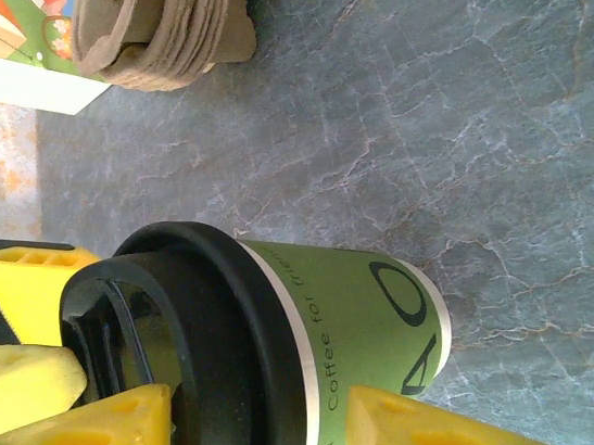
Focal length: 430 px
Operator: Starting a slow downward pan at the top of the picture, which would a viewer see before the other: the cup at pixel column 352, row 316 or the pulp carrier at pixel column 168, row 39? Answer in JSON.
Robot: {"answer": "the pulp carrier"}
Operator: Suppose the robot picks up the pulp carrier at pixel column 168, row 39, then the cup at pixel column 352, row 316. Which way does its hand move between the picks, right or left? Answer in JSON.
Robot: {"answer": "right"}
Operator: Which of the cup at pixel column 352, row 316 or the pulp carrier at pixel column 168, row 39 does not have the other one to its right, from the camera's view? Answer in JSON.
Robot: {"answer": "the cup"}
